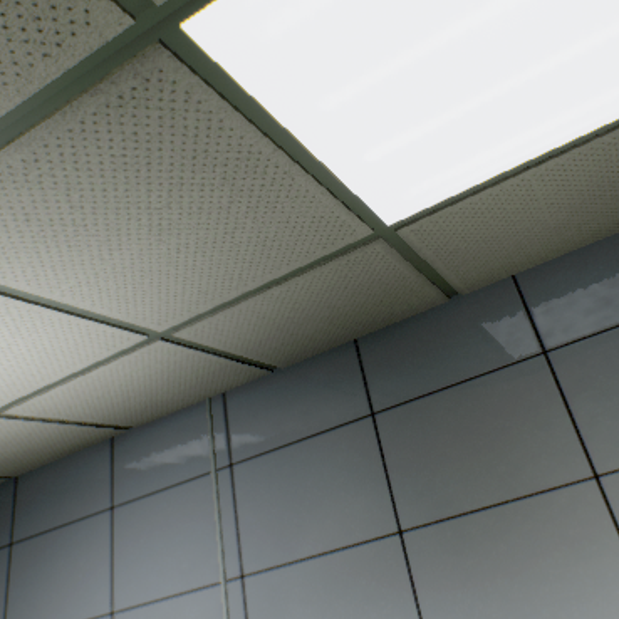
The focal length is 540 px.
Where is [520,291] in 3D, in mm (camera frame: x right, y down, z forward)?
(931, -87, 2263)

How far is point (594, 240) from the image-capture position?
2.13m

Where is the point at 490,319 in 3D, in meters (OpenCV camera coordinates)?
(0.81, 0.04, 2.31)

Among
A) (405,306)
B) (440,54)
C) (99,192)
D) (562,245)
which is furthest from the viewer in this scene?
(405,306)

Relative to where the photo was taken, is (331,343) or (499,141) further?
(331,343)

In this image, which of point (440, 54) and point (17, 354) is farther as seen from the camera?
point (17, 354)

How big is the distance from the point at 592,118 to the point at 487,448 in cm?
136

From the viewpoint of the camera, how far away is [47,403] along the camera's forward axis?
2.65 m

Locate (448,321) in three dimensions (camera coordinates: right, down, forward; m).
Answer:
(0.64, 0.04, 2.41)

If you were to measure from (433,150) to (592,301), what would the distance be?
3.73ft

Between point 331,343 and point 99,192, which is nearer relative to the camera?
point 99,192

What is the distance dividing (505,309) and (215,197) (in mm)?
1417

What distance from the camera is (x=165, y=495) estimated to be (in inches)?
119

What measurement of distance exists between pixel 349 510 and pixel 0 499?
245 centimetres

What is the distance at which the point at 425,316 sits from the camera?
248 centimetres

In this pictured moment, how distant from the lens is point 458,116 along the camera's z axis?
131 centimetres

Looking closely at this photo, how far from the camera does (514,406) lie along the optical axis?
2.17 metres

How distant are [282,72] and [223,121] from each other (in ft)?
0.61

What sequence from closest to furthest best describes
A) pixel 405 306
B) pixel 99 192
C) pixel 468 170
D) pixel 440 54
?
pixel 440 54 < pixel 99 192 < pixel 468 170 < pixel 405 306

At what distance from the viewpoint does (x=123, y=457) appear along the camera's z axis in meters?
3.27

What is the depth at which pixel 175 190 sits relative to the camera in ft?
4.62

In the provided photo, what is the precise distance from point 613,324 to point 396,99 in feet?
4.61

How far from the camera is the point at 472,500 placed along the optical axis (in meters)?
2.18
